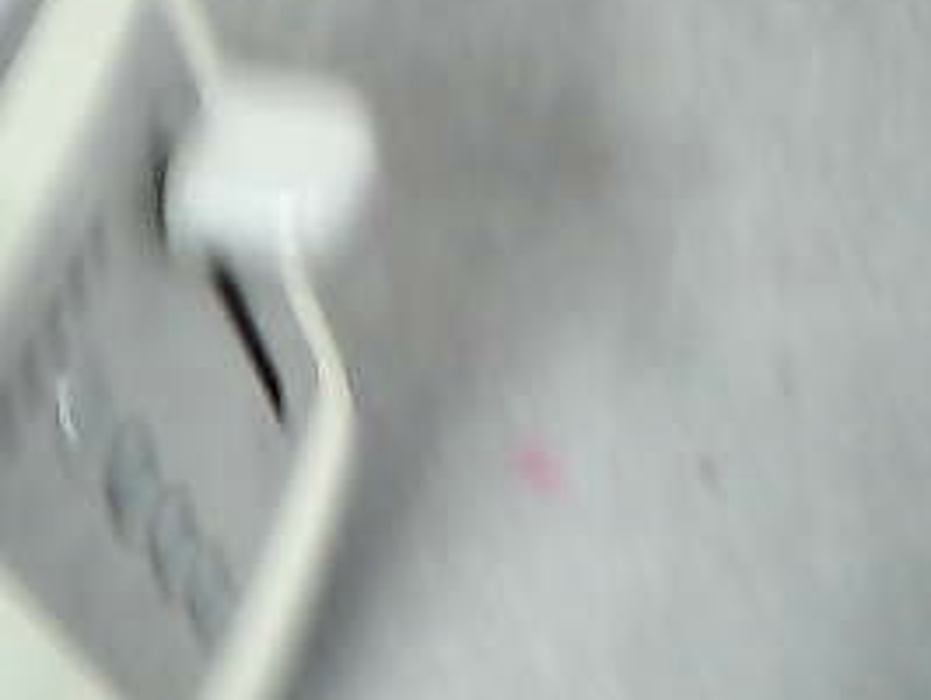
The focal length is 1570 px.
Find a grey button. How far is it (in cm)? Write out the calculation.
Pixel: (134, 481)
Edge pixels: (133, 418), (133, 540)
Apparent span = 540 - 418 = 122 px
True span ≈ 2.1 cm
Depth = focal length × true span / apparent span = 1570 × 2.1 / 122 = 27.0 cm
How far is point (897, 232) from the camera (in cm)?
35.8
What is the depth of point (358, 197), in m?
0.241
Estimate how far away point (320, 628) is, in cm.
34.8
